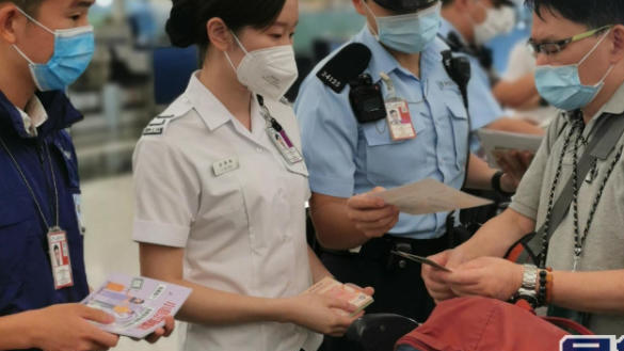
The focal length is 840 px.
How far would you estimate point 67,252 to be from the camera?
1.48m

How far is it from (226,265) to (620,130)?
809 mm

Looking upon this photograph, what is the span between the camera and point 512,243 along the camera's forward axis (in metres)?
1.87

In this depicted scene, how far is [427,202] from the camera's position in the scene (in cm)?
169

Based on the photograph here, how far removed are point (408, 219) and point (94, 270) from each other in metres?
3.34

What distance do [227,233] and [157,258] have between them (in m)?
0.15

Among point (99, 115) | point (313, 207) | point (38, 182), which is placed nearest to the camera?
point (38, 182)

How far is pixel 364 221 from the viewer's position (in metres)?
1.88

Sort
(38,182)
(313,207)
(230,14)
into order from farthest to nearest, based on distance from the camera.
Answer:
(313,207) > (230,14) > (38,182)

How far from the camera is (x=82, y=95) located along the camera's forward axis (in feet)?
37.9

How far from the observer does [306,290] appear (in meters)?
1.82

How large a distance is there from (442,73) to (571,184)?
2.60ft

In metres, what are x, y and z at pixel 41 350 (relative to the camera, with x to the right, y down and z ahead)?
(-0.45, 0.29, 1.40)

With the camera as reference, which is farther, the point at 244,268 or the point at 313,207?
the point at 313,207

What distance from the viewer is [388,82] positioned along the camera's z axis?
2.20m

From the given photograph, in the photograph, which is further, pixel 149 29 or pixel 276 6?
pixel 149 29

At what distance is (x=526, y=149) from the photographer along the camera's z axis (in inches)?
91.4

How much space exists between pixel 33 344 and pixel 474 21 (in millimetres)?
2887

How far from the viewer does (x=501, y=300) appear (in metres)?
1.52

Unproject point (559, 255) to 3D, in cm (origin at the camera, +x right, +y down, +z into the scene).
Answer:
(48, 15, 165)

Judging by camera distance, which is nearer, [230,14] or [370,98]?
[230,14]

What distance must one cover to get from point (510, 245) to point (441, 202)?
0.94 ft

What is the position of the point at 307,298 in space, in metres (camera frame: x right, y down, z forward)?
(-0.01, 0.25, 1.70)
